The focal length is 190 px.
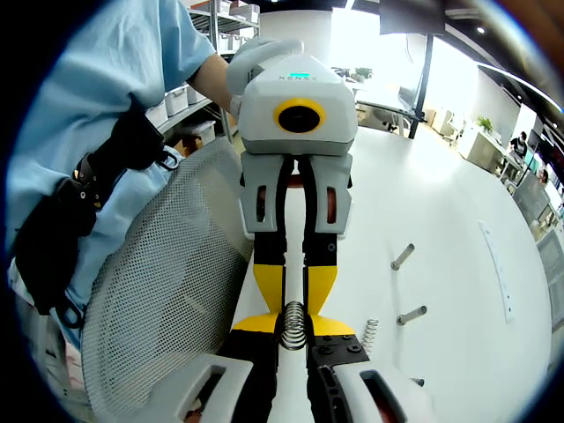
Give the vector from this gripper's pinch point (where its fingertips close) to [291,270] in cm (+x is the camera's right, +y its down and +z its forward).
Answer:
(-0.2, 0.6, 14.4)

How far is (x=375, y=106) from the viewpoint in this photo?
633 millimetres

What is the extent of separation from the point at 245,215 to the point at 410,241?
1.016 feet

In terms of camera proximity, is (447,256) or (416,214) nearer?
(447,256)

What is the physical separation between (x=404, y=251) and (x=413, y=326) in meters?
0.117

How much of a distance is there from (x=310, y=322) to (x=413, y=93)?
3.395 feet

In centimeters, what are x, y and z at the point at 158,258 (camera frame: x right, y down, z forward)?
(-16.5, 4.3, 18.8)

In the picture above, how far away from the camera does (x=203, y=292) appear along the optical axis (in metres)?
0.240

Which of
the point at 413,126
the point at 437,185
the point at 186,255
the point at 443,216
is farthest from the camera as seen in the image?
the point at 413,126

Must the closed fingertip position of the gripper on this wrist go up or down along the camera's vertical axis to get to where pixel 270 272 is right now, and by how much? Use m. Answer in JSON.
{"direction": "up", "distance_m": 0.029}

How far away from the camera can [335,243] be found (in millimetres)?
124

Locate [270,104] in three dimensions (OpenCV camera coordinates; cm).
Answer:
(-1.0, -6.1, 8.1)

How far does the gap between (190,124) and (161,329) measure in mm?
2217

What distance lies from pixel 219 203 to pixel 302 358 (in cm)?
26.5

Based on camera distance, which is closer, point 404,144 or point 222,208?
point 222,208

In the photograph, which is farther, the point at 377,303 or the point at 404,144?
the point at 404,144

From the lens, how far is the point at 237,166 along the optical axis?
1.009 feet

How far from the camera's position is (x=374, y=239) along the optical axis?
0.302m

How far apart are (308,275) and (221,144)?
25.6 cm

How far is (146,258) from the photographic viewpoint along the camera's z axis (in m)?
0.173

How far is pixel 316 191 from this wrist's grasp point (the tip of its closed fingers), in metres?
0.086

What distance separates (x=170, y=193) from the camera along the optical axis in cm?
21.3

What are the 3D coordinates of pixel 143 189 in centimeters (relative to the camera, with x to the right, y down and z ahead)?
(-16.1, -3.9, 15.5)

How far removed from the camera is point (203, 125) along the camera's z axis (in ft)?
5.608

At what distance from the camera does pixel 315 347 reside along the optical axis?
0.070 m

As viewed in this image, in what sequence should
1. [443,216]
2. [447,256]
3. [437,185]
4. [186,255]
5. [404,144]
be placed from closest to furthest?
[186,255], [447,256], [443,216], [437,185], [404,144]

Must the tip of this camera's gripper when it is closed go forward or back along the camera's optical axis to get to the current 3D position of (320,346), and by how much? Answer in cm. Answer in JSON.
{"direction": "back", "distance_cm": 5.6}
